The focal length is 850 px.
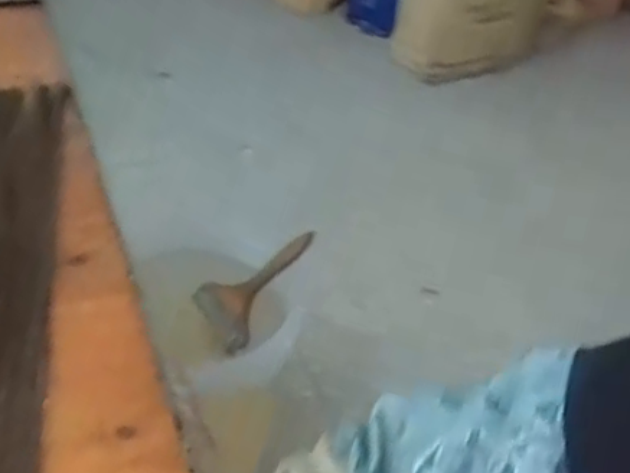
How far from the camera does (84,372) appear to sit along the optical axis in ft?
1.697

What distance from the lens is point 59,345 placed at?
532 millimetres

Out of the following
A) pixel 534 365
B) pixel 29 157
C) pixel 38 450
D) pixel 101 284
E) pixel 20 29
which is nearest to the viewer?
pixel 534 365

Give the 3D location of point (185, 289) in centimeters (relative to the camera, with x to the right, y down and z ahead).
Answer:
(-19.3, 7.8, 125.7)

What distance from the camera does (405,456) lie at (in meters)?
0.308

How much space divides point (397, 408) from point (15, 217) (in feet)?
1.218

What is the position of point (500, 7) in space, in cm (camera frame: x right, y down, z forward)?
(47.5, -58.4, 217.9)

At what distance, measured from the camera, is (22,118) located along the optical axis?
2.277 feet

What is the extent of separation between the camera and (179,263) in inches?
49.28

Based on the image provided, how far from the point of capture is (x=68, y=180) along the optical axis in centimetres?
64.0

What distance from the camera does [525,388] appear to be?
29.4 centimetres

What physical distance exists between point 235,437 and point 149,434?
865mm

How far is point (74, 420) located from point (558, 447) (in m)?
0.316

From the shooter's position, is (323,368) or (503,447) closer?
(503,447)

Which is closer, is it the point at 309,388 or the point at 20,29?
the point at 20,29

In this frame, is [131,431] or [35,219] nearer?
[131,431]

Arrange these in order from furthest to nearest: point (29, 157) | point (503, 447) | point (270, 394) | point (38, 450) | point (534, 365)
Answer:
point (270, 394) → point (29, 157) → point (38, 450) → point (534, 365) → point (503, 447)

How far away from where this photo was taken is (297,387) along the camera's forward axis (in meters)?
1.335

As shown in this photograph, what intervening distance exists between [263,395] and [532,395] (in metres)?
1.074

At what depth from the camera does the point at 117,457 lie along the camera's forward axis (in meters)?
0.476

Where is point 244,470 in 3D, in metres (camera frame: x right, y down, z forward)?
(-0.112, 0.372, 1.342)

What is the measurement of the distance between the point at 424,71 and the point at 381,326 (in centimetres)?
76.4

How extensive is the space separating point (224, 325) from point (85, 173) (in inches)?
19.62
